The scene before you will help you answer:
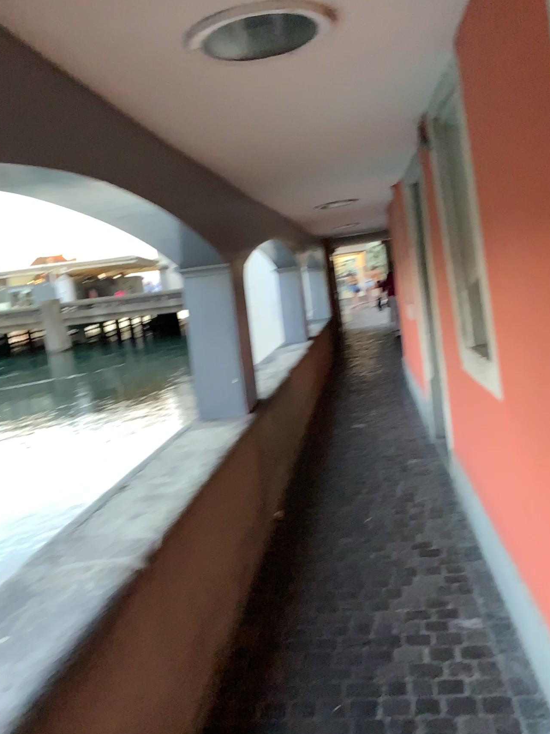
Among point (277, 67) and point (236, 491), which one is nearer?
point (277, 67)

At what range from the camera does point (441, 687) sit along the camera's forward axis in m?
2.26

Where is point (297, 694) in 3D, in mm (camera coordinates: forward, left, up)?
(2327, -75, -1105)

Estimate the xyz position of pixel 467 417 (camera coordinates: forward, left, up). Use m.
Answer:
(2.82, -0.79, -0.21)

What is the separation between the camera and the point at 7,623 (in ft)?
5.50

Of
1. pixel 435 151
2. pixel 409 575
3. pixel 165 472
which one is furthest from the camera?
pixel 409 575

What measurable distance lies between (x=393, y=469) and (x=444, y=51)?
3.04 m

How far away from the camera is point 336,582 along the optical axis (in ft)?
10.3

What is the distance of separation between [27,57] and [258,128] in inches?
48.4

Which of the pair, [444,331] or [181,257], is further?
[181,257]

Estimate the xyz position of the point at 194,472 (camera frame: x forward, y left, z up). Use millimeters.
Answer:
(2875, 338, -443)

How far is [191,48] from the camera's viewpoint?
1756 mm

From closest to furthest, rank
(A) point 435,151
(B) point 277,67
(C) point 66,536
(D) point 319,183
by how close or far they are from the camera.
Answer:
1. (B) point 277,67
2. (C) point 66,536
3. (A) point 435,151
4. (D) point 319,183

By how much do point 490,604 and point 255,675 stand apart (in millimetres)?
940

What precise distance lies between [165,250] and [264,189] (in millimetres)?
1308

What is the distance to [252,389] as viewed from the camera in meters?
4.45

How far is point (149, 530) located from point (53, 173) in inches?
45.4

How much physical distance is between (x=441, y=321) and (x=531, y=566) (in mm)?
1396

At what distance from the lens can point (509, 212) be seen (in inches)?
62.1

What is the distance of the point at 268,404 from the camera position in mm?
4772

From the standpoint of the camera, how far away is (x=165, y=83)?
6.55ft

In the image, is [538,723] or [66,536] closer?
[538,723]

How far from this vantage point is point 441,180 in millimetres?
2407
